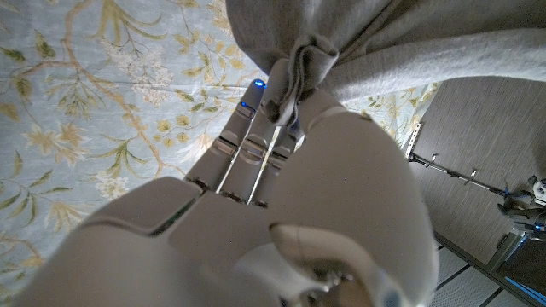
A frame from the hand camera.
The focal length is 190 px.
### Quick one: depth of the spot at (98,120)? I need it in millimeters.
Roughly 445mm.

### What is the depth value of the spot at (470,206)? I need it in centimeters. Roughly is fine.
162cm or so.

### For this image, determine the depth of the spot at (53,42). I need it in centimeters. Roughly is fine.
That's 37cm.

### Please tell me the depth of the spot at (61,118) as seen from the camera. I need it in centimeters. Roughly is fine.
Around 42cm.

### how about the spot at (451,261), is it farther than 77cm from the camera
yes

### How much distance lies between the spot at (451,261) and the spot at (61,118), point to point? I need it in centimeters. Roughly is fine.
The distance is about 253cm.

